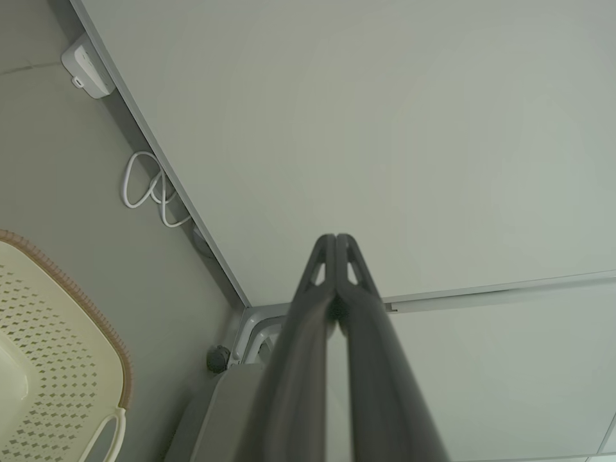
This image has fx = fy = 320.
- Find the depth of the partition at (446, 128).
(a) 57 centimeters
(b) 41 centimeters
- a
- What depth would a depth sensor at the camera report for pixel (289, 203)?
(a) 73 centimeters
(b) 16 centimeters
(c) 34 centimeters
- a
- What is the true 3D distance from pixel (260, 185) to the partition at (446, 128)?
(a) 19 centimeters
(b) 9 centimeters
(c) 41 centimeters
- c
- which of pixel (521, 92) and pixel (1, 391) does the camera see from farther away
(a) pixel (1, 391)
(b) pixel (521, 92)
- b
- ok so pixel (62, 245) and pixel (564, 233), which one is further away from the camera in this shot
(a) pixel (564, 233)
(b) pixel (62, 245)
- a
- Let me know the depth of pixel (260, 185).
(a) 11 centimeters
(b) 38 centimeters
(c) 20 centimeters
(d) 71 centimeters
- d
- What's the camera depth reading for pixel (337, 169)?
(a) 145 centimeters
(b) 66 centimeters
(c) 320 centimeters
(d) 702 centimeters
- b
